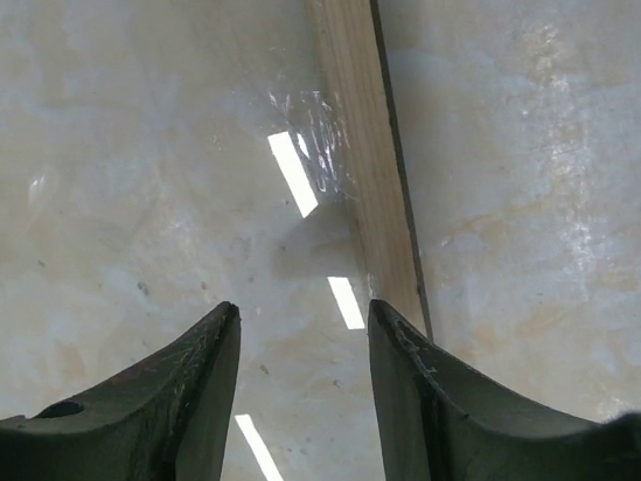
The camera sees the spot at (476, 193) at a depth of 15.7 cm.
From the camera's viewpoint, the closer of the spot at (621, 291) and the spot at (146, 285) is the spot at (621, 291).
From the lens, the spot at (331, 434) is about 20.4 cm away.
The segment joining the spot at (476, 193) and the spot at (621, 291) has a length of 5.6 cm.
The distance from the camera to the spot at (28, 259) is 20.0 cm.
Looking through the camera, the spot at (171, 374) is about 8.9 cm away.
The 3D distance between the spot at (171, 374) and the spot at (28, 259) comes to 14.4 cm.
